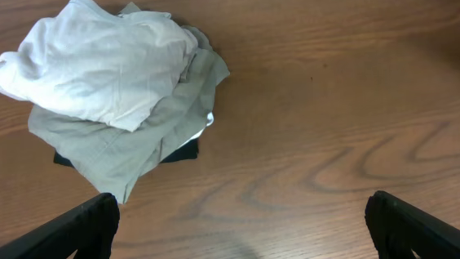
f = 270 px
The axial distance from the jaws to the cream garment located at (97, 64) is 25.8 cm.
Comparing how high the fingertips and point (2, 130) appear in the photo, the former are lower.
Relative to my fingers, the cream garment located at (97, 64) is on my left.
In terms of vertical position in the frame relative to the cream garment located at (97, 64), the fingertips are further down.
